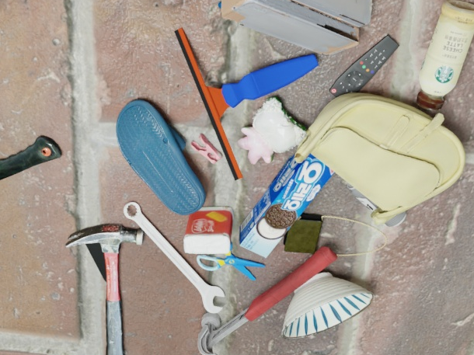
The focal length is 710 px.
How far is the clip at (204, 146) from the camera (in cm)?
118.9
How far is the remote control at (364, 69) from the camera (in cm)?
110.4
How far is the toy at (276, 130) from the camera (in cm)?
115.2
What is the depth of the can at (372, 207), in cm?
119.3
